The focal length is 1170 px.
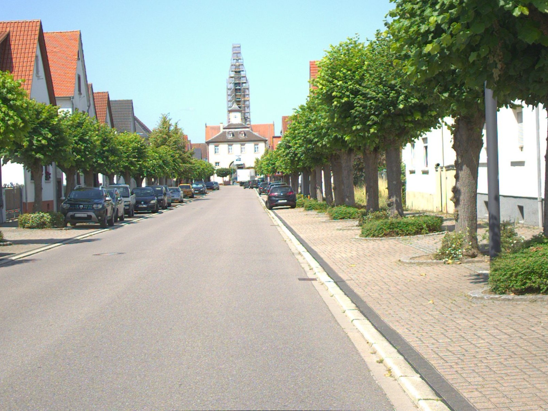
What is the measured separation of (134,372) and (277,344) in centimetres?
198

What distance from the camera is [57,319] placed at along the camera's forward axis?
13.2 metres

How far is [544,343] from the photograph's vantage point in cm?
1045

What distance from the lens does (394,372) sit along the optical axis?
377 inches

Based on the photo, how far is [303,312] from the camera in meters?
13.8

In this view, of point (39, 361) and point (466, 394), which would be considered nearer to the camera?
point (466, 394)

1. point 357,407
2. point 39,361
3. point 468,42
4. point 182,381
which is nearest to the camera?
point 357,407

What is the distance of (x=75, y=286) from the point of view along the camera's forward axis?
17665 millimetres

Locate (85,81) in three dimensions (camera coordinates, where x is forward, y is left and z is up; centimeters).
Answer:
(7714, 1243, 814)

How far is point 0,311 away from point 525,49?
7.15 m

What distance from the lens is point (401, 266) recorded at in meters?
19.4

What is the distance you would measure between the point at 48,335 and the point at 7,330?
36.5 inches

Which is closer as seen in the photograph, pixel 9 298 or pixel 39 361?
pixel 39 361

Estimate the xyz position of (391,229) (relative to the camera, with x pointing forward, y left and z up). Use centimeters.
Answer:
(2874, -288, -60)

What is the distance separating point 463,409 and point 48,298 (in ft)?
30.4

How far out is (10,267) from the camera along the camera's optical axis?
22.8 metres

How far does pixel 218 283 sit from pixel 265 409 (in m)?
9.66

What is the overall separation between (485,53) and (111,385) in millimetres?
7859

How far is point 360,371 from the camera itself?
31.0ft

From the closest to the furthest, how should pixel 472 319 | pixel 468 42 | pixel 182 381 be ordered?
pixel 182 381 < pixel 472 319 < pixel 468 42

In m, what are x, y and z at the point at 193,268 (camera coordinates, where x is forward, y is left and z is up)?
(20.61, 1.42, -1.10)

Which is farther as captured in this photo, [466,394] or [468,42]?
[468,42]

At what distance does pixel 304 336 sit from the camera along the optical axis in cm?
1180
